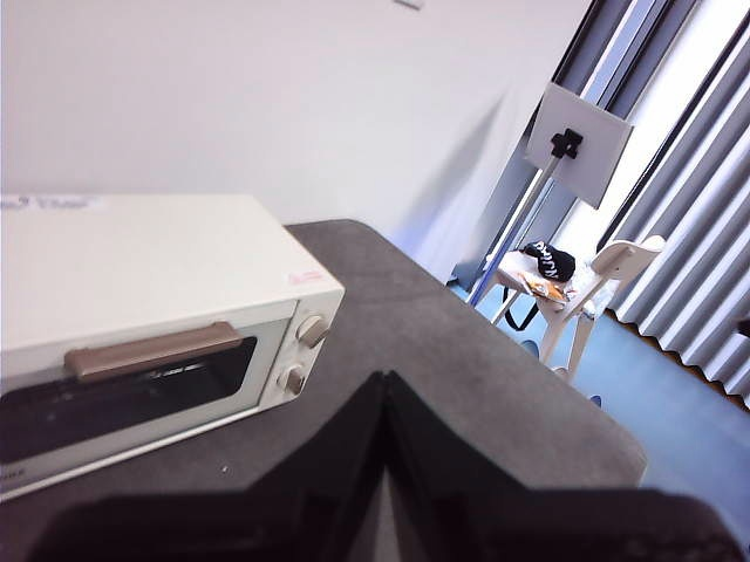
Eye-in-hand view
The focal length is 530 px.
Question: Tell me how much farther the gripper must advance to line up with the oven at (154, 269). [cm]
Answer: 35.2

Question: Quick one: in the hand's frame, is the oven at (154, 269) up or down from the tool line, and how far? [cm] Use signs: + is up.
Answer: -8.8

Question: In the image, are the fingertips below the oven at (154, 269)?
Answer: yes

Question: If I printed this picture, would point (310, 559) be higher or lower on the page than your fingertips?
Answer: lower

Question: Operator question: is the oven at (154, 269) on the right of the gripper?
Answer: no

